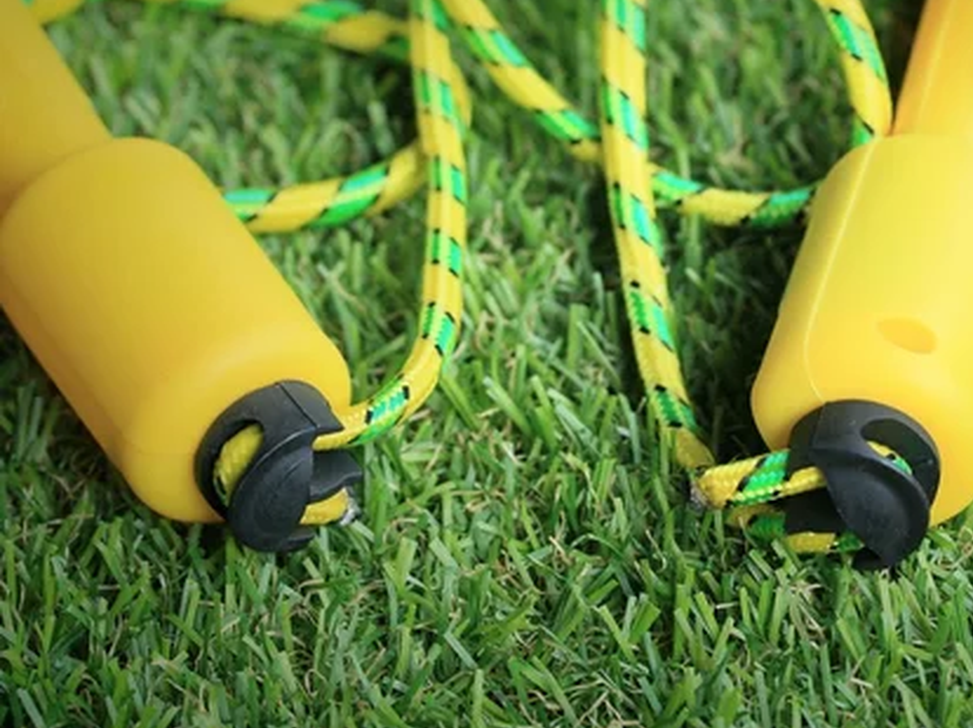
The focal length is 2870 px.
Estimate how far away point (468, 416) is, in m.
0.419
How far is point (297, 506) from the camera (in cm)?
38.3
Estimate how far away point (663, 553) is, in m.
0.398
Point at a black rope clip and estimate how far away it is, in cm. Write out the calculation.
Position in the image: (276, 466)
Edge pixels: (252, 548), (297, 381)
Apparent size = √((297 - 252)² + (548 - 381)²) = 173 px
Actual size ≈ 2.3 cm
Distance = focal length · actual size / apparent size = 2870 · 2.3 / 173 = 38.2 cm
